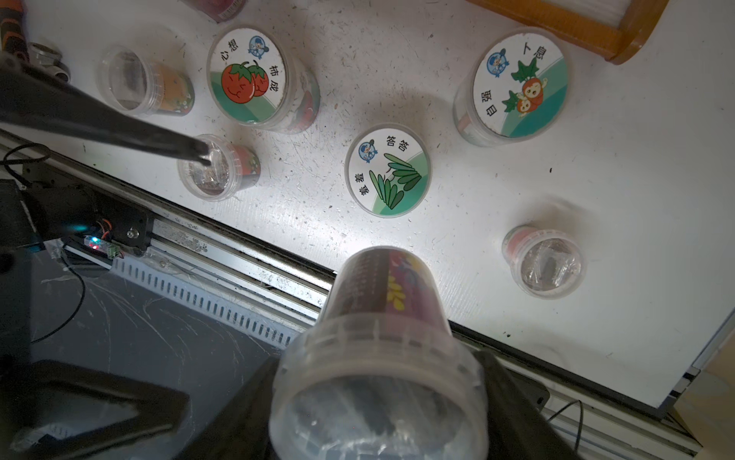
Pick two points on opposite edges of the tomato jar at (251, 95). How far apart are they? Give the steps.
Physical size ~ 7.9 cm
Edges: (232, 119), (287, 52)
Apparent size = sqrt((287 - 232)**2 + (119 - 52)**2) = 87 px
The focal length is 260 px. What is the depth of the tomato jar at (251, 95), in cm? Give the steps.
Depth = focal length * physical size / apparent size = 260 * 7.9 / 87 = 23.6 cm
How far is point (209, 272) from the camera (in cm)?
38.3
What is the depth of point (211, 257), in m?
0.38
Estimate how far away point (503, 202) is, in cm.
32.1
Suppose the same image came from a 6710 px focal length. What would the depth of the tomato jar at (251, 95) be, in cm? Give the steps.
Depth = focal length * physical size / apparent size = 6710 * 7.9 / 87 = 609.3 cm
